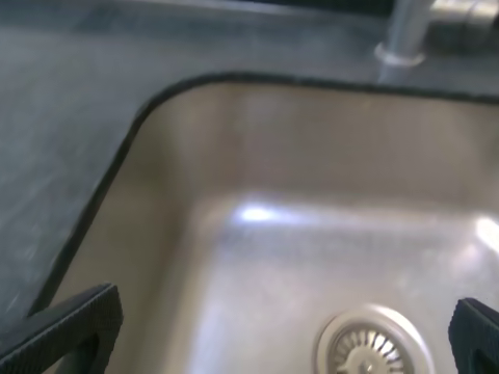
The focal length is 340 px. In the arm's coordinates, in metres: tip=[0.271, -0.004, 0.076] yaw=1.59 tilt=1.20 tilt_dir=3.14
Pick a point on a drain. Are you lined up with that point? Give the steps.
Drain: pixel (371, 343)
Spot straight below the gripper: (276, 368)
Gap right in the image ~ 0.102 m
Gap up in the image ~ 0.070 m
Image right, in the arm's axes = (cos(yaw), sin(yaw)) = (cos(1.59), sin(1.59)) = (-0.019, 1.000)
Image up, in the arm's axes = (-sin(yaw), cos(yaw)) = (-1.000, -0.019)
Move = gap right * image right + gap up * image up = 0.102 * (-0.019, 1.000) + 0.070 * (-1.000, -0.019) = (-0.072, 0.101) m
Target = tip + move = (0.271, -0.004) + (-0.072, 0.101) = (0.199, 0.097) m
Distance to move = sqrt((-0.072)**2 + 0.101**2) = 0.124 m
Lined up (within 0.02 m)? 0.124 >= 0.02, so no
